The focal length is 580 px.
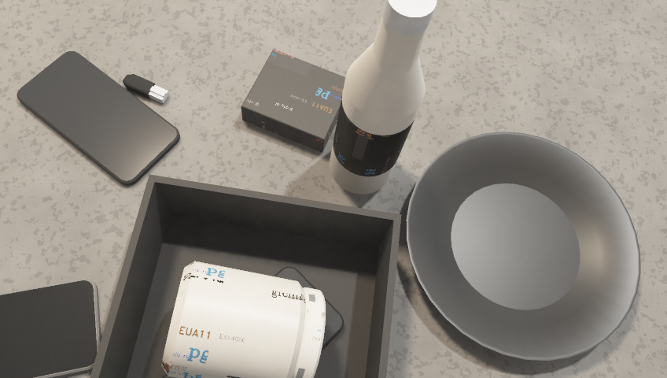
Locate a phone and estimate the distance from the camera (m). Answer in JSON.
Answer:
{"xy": [99, 117], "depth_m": 0.544}

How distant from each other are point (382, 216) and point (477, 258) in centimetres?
12.2

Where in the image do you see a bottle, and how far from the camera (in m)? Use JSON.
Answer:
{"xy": [381, 98], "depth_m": 0.407}

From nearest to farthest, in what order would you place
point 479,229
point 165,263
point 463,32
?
point 165,263
point 479,229
point 463,32

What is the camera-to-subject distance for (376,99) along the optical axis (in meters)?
0.408

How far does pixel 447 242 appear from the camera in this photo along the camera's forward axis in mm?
529

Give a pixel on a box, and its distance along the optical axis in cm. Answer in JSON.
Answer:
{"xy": [295, 100], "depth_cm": 54.8}

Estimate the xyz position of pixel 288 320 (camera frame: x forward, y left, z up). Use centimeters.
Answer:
(40.1, 3.1, -9.0)

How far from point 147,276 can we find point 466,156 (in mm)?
306

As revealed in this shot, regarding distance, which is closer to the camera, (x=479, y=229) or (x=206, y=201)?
(x=206, y=201)

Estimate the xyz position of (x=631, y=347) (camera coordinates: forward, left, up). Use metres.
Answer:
(0.511, -0.261, -0.139)

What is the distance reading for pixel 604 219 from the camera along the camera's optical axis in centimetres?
54.1

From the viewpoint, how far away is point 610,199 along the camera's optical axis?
0.543m

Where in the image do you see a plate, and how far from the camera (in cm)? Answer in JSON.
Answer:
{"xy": [523, 246], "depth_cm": 53.5}

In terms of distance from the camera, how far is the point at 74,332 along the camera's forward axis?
0.466 meters

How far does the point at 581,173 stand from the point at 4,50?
0.573m

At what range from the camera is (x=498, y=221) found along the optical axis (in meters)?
0.543

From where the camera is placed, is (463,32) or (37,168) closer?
(37,168)

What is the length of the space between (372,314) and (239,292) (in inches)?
5.49

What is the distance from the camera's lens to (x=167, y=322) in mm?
481

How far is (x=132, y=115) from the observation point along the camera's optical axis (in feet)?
1.797
